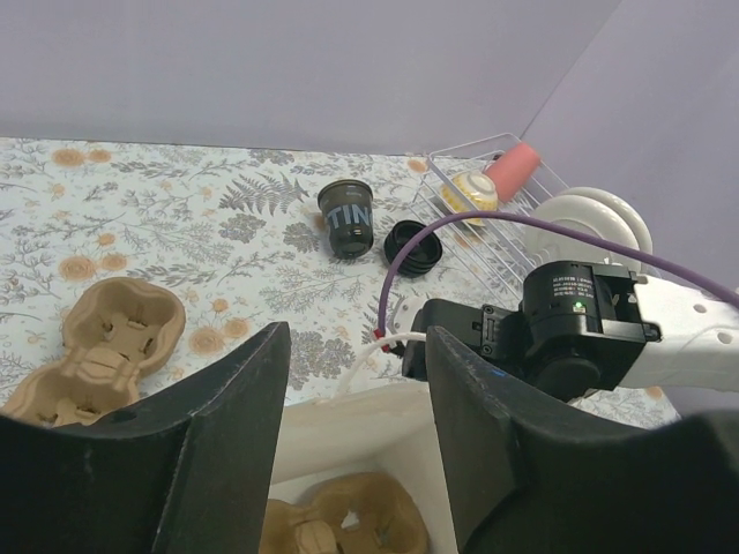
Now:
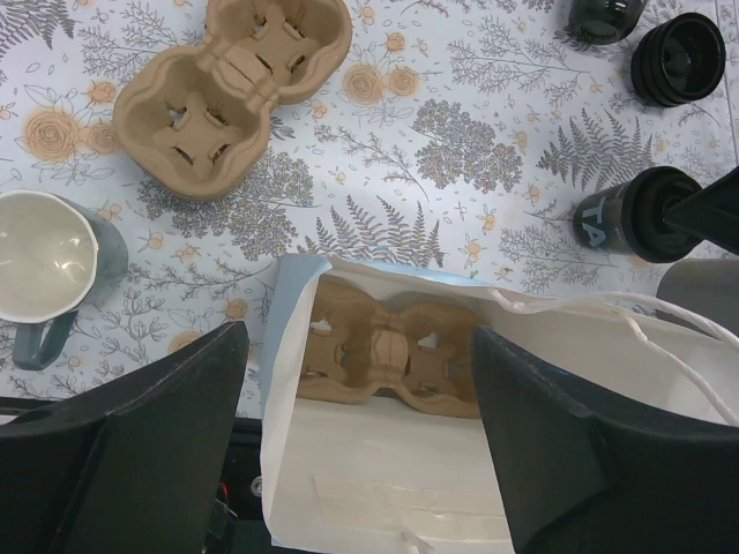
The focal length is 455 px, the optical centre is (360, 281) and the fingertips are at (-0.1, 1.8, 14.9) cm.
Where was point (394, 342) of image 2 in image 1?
[316, 529]
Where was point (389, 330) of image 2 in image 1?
[308, 522]
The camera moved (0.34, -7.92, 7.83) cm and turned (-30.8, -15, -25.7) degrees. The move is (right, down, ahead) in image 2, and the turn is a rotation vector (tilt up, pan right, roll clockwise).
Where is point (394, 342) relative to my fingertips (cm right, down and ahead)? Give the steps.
Same point in image 1: (316, 529)
Lens distortion: small
With the camera's turn undone = (316, 529) rotated by (30.8, 15, 25.7) degrees = (393, 257)
Disparity in y = 257 - 342 = -85 px
Pixels from centre = 257 - 281 = -24 px
Depth = (focal length · move down - pixels from centre · move ahead) / disparity = (455 · (-7.92) - (-24) · 7.83) / (-85) = (-3603.6 - (-187.92)) / (-85) = -3415.68 / (-85) = 40.2 cm
Right of the camera = (x - centre x) · depth / focal length = (394 - 360) · 40.2 / 455 = 3.0 cm
Down from the camera = (y - centre y) · depth / focal length = (342 - 281) · 40.2 / 455 = 5.4 cm
Offset = (right, down, depth) - fingertips = (3.0, 5.4, 40.2) - (-0.1, 1.8, 14.9) = (3.1, 3.6, 25.3) cm
Is that point where the fingertips would close? no
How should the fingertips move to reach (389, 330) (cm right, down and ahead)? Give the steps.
Same point in image 1: (308, 522)
Lens distortion: small
With the camera's turn undone = (308, 522) rotated by (30.8, 15, 25.7) degrees = (389, 248)
Disparity in y = 248 - 330 = -82 px
Pixels from centre = 248 - 281 = -33 px
Depth = (focal length · move down - pixels from centre · move ahead) / disparity = (455 · (-7.92) - (-33) · 7.83) / (-82) = (-3603.6 - (-258.39)) / (-82) = -3345.21 / (-82) = 40.8 cm
Right of the camera = (x - centre x) · depth / focal length = (389 - 360) · 40.8 / 455 = 2.6 cm
Down from the camera = (y - centre y) · depth / focal length = (330 - 281) · 40.8 / 455 = 4.4 cm
Offset = (right, down, depth) - fingertips = (2.6, 4.4, 40.8) - (-0.1, 1.8, 14.9) = (2.7, 2.6, 25.9) cm
Is that point where the fingertips would close? no
